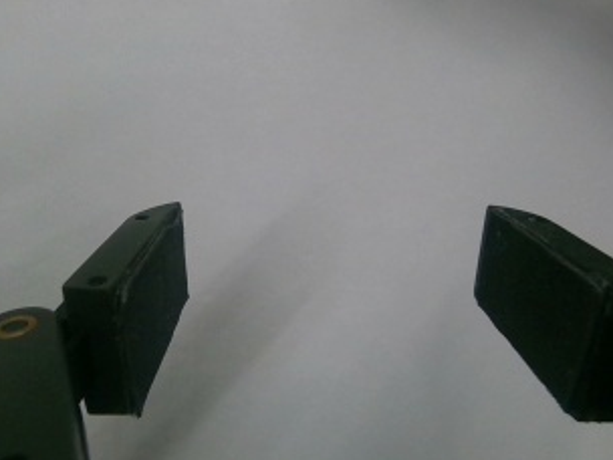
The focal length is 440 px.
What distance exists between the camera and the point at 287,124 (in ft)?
0.618

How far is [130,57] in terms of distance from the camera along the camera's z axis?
0.180 metres

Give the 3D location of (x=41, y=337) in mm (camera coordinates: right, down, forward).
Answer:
(-39, 16, 63)

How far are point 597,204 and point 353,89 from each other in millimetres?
136

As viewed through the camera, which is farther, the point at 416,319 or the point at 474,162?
the point at 474,162

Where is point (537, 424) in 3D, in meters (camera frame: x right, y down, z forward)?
(0.083, 0.070, 0.161)

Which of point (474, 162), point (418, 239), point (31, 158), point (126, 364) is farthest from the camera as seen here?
point (474, 162)

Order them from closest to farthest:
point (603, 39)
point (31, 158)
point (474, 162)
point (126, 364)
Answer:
1. point (126, 364)
2. point (31, 158)
3. point (474, 162)
4. point (603, 39)

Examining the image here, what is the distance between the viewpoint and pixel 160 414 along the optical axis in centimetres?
12.6

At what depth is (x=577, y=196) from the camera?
222 millimetres

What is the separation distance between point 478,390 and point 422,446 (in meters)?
0.031

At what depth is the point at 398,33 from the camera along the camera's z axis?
239 mm

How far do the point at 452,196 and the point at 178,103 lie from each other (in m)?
0.125

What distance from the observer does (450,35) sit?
25.3cm

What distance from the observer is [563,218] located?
0.697 ft

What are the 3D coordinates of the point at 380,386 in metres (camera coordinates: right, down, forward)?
(0.025, 0.053, 0.149)

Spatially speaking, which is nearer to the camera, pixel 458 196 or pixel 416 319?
pixel 416 319

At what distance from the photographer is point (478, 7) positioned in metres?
0.275

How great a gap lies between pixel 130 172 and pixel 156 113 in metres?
0.029

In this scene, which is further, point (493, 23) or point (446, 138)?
point (493, 23)

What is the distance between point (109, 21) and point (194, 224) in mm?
104

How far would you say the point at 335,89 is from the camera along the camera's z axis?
20.6 centimetres

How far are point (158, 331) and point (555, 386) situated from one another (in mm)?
73
